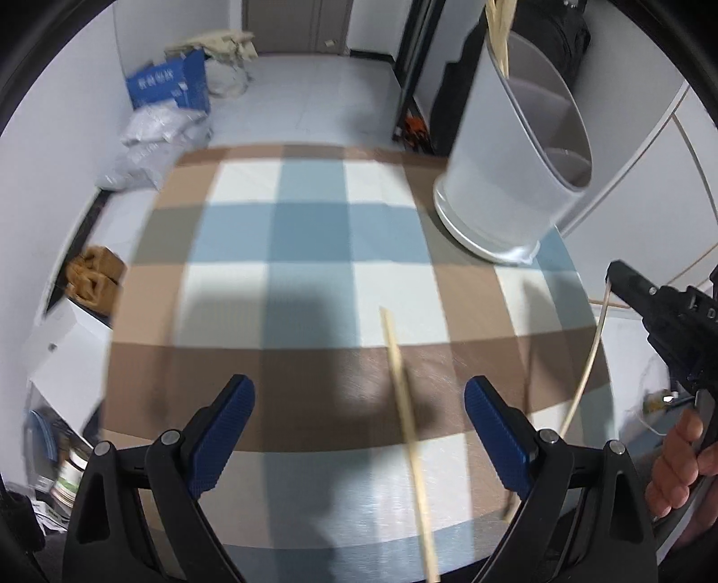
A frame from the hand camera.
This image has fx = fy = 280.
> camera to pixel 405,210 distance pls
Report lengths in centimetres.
Close to 23.4 cm.
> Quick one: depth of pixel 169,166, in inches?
Around 25.8 in.
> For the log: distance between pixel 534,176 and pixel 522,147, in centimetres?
That's roughly 2.1 cm.
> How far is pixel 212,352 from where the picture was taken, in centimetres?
Somewhere near 15.6 cm.
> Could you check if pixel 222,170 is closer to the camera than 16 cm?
No
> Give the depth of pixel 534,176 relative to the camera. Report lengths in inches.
Around 5.2 in.
